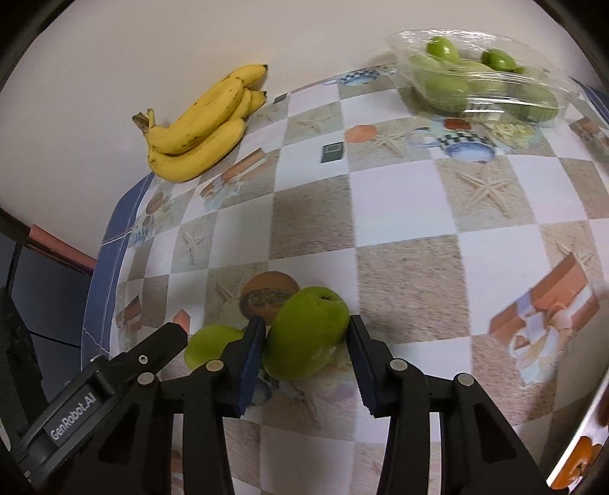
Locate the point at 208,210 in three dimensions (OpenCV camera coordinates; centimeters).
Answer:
(-10.1, -5.4, 23.0)

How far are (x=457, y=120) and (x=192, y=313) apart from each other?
0.960ft

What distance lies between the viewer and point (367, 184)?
156 mm

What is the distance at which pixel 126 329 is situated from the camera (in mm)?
243

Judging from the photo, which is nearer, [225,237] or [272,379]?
[272,379]

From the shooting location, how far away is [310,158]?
190 millimetres

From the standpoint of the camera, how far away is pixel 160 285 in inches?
9.04

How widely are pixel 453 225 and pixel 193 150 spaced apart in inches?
11.39

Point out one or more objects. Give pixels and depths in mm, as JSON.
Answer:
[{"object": "large green apple", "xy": [308, 335], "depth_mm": 100}, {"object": "checked tablecloth", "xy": [404, 198], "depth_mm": 140}, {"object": "smaller green apple", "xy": [213, 343], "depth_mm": 132}]

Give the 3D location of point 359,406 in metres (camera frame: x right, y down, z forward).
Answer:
(0.032, 0.082, 0.112)

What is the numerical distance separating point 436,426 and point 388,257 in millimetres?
105

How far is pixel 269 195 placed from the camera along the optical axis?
195 millimetres

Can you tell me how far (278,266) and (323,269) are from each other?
3.5cm

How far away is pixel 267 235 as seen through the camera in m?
0.18

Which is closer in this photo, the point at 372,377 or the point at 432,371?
the point at 372,377

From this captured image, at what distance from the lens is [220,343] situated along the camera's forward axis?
13.2 cm

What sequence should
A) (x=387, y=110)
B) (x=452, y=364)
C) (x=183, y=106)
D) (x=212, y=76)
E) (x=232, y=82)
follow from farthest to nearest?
1. (x=183, y=106)
2. (x=212, y=76)
3. (x=232, y=82)
4. (x=387, y=110)
5. (x=452, y=364)

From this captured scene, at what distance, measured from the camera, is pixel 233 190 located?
0.724ft
